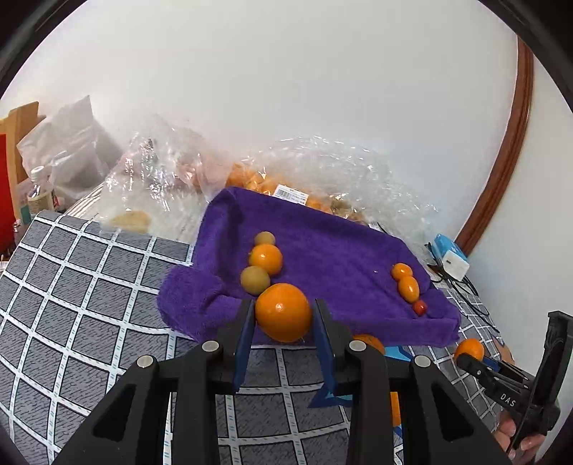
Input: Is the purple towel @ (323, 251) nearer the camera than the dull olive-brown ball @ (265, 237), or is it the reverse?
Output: The dull olive-brown ball.
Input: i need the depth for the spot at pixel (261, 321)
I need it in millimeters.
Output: 108 millimeters.
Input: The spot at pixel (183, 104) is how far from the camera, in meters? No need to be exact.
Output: 0.35 meters.
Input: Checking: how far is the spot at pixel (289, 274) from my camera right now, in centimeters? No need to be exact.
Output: 24 centimeters.
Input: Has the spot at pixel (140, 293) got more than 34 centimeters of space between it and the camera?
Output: No.
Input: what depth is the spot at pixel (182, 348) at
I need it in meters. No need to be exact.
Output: 0.14 meters.
